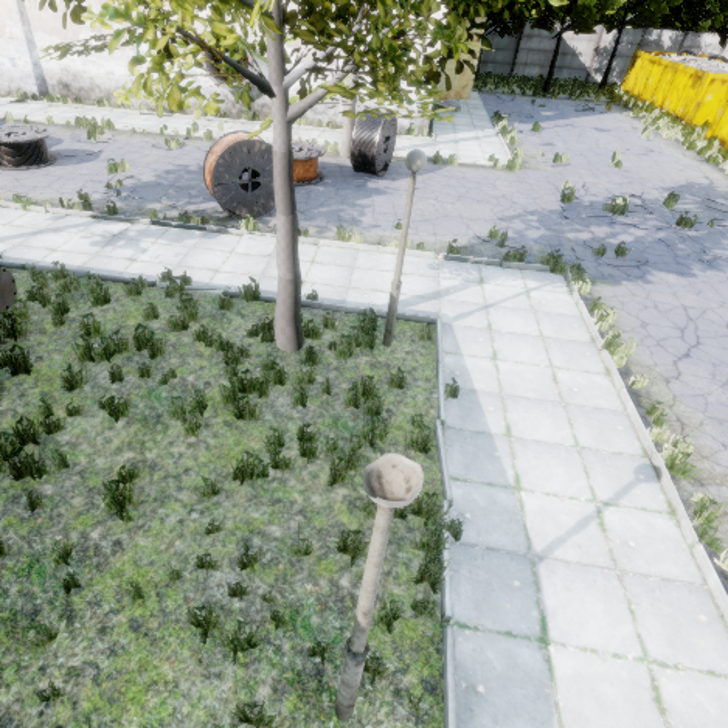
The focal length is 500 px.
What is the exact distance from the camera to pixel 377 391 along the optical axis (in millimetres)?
7896

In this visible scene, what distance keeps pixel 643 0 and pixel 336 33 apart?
38.5 metres

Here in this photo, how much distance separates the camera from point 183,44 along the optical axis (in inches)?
260

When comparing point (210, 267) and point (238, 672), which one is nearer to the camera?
point (238, 672)

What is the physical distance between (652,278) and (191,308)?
10.9m

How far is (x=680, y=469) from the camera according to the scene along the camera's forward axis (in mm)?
7419

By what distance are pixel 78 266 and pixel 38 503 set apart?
21.9 feet

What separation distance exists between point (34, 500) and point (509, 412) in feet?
22.6

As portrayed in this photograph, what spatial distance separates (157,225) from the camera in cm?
1270

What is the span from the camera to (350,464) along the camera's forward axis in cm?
669

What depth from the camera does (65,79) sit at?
22.4 m

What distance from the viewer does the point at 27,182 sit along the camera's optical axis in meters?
14.4

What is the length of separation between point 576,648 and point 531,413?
3.63 meters

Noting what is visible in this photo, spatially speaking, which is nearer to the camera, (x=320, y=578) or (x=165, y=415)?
(x=320, y=578)

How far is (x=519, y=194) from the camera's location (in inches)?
675

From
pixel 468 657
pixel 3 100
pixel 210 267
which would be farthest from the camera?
pixel 3 100

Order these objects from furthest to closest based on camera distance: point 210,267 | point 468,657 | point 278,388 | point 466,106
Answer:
point 466,106 → point 210,267 → point 278,388 → point 468,657

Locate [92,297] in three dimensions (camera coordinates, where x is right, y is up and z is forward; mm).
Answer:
(-5341, 1307, 9293)

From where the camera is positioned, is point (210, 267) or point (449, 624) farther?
point (210, 267)

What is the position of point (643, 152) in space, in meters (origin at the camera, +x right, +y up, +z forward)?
(12.21, 9.33, 23.05)

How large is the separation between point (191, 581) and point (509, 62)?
45.7 meters

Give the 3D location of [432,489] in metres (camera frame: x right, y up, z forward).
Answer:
(0.89, -1.69, 6.81)

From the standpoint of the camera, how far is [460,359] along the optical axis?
927 centimetres
